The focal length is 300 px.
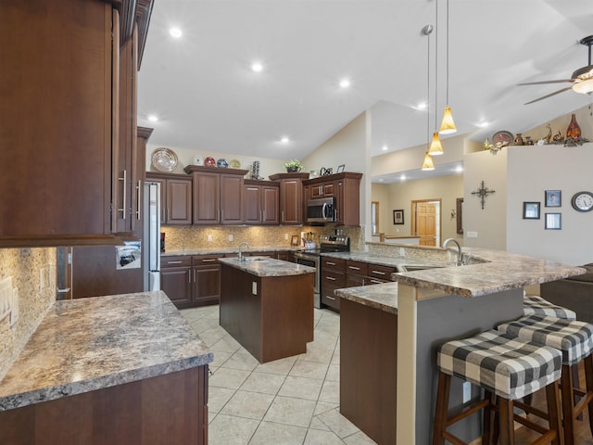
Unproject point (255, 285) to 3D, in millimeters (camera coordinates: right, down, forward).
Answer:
(-422, 640, 3094)

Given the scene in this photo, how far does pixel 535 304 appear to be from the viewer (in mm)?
2236

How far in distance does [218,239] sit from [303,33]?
3725mm

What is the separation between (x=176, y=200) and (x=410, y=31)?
4043 millimetres

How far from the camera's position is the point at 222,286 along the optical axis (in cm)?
392

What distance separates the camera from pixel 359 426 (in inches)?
76.9

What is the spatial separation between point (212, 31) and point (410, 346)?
345cm

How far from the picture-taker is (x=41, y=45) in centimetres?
77

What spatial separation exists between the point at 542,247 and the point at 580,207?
2.82ft

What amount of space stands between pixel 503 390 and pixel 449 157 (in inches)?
235

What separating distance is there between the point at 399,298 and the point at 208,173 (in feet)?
14.5

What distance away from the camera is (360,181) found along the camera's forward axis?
5211mm

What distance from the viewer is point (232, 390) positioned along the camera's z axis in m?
2.47

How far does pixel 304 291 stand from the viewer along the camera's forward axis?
3.20 m

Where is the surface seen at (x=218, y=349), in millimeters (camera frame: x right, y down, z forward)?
(-848, 1379, 3271)

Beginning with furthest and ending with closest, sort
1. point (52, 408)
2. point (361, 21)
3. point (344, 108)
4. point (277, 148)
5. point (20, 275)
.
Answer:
point (277, 148) > point (344, 108) > point (361, 21) > point (20, 275) > point (52, 408)

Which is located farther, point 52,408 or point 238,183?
point 238,183

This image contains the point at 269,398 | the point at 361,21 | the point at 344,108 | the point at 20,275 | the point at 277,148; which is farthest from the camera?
the point at 277,148

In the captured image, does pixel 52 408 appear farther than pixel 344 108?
No

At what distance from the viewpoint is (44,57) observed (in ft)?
2.54

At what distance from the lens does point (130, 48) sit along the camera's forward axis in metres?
1.09

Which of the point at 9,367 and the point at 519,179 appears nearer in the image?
the point at 9,367

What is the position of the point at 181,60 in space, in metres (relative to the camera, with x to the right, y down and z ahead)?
(-1.35, -1.89, 3.54)
